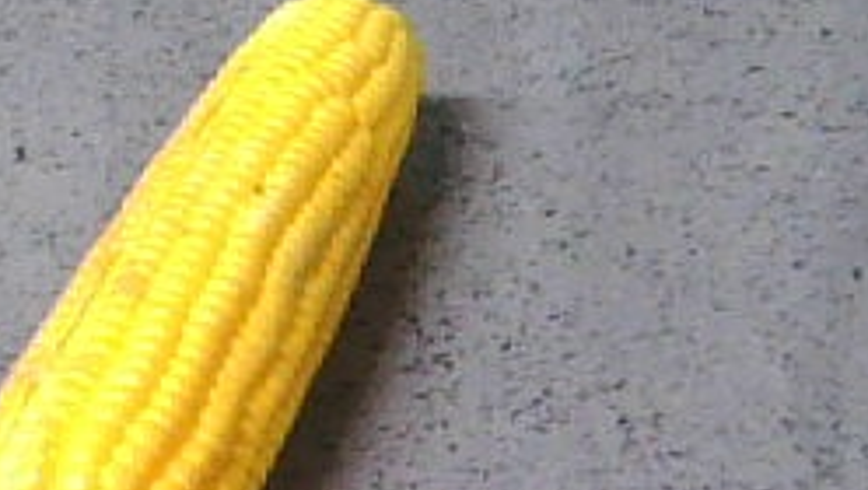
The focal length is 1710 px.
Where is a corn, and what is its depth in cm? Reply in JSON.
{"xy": [113, 467], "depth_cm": 28.6}
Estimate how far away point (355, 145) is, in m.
0.343
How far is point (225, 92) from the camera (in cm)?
35.0
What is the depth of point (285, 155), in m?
0.332
